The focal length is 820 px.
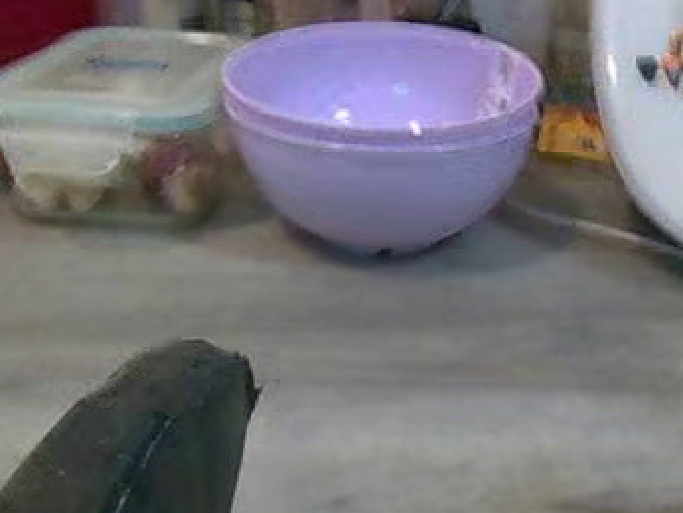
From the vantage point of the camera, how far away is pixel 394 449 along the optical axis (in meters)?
0.271

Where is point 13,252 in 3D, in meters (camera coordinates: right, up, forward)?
(-0.149, 0.001, 0.398)

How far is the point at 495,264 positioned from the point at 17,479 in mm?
334

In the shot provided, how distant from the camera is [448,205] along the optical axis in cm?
35.8

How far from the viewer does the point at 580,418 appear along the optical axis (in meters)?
0.284

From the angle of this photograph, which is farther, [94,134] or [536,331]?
[94,134]

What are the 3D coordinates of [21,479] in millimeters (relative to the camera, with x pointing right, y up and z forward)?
(-26, -18, 68)

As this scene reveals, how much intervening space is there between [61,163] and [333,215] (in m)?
0.129

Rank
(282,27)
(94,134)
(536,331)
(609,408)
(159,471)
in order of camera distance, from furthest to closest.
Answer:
(282,27) > (94,134) > (536,331) > (609,408) > (159,471)

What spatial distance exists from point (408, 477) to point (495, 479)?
0.028m

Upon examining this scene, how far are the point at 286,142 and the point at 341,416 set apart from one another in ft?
0.400

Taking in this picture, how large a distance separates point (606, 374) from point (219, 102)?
219mm

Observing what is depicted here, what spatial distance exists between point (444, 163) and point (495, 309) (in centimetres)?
6.6

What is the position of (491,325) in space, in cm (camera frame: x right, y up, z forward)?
(6.3, -2.9, 34.0)

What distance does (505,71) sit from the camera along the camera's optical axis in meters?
0.410

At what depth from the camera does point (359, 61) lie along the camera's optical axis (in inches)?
17.10

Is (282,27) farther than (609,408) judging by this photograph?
Yes

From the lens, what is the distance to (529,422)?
282 mm

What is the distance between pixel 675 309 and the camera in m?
0.351

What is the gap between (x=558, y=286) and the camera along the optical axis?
0.369 meters

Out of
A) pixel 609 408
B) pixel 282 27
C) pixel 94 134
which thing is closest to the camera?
pixel 609 408

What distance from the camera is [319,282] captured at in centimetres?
37.1

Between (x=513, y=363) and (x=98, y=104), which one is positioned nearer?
(x=513, y=363)
